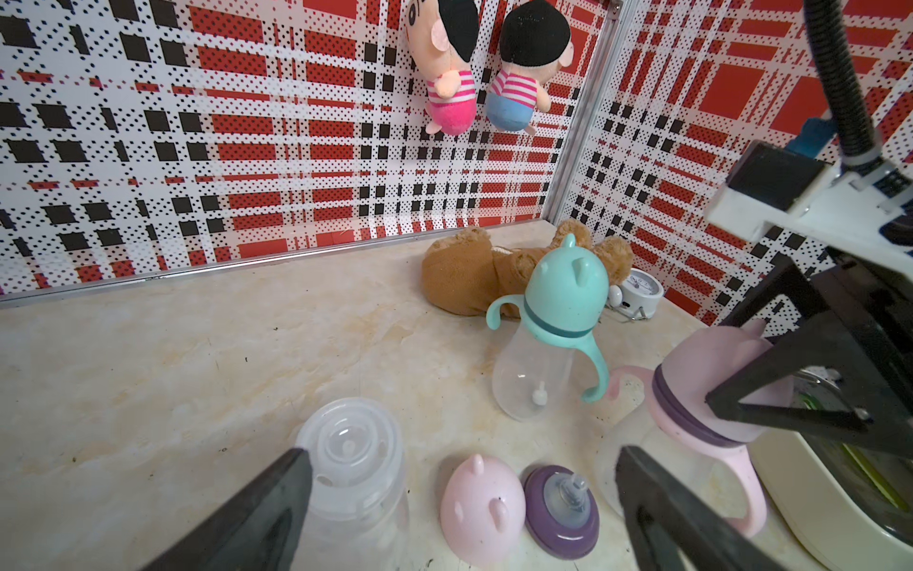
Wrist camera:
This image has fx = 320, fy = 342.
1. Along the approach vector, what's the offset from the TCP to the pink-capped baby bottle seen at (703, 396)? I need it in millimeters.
97 mm.
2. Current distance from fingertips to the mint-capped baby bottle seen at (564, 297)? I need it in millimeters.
192 mm.
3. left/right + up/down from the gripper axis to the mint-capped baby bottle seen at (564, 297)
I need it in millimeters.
Right by 85 mm, down by 41 mm.
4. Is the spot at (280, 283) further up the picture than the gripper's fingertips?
Yes.
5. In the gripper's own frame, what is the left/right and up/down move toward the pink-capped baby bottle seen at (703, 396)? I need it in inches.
Right by 6.4 in, down by 2.9 in.
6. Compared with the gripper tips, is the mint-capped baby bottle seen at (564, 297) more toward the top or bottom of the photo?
Top.
